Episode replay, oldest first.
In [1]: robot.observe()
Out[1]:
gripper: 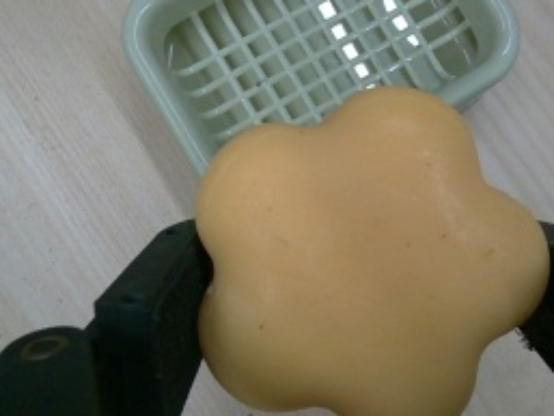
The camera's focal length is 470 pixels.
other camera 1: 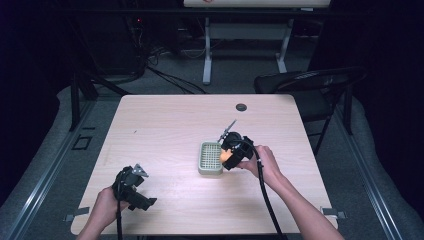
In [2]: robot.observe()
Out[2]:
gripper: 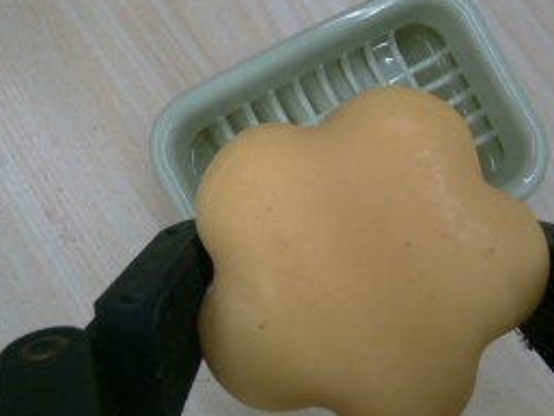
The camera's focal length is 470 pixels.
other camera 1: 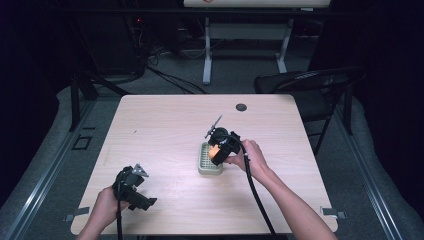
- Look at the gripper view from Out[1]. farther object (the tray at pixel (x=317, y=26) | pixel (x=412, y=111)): the tray at pixel (x=317, y=26)
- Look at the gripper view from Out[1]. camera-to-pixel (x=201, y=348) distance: 85 mm
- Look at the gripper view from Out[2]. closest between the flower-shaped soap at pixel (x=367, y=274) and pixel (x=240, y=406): the flower-shaped soap at pixel (x=367, y=274)
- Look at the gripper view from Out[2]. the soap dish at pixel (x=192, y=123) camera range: 157 mm
